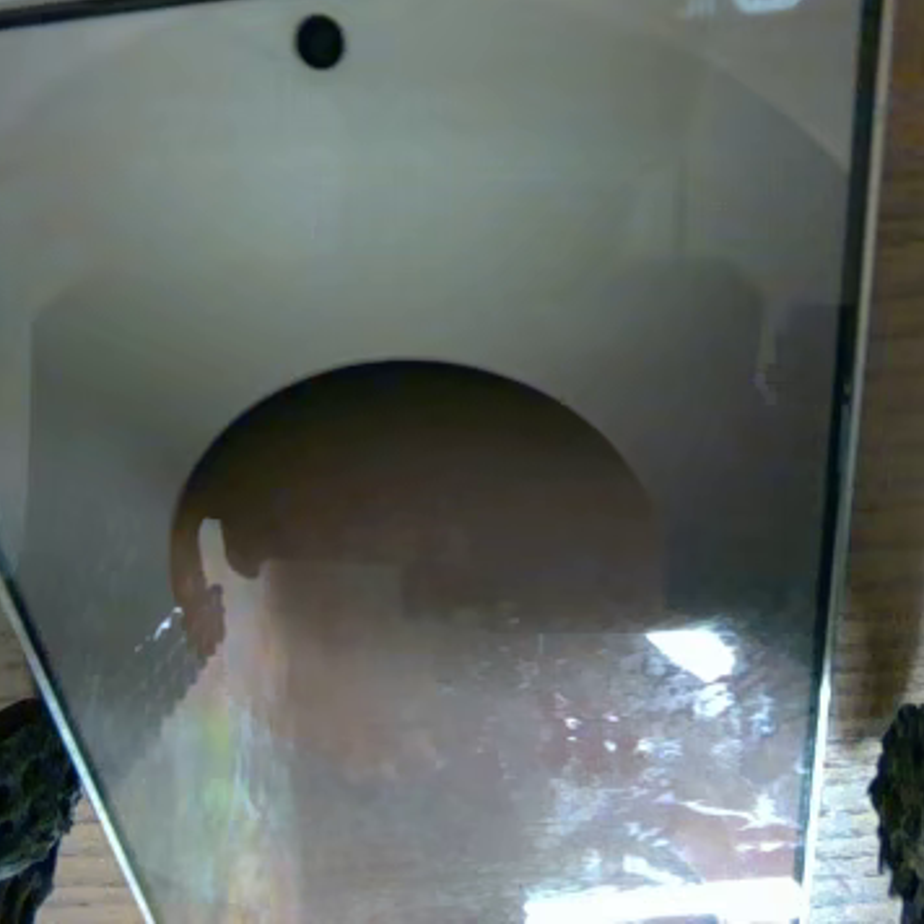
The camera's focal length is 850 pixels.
How far is the phone located at (426, 458) laterally from where the fingertips are, in meters? -> 0.004 to the left
To aim at the phone located at (426, 458), must I shift up or down in what my camera sees? -> up
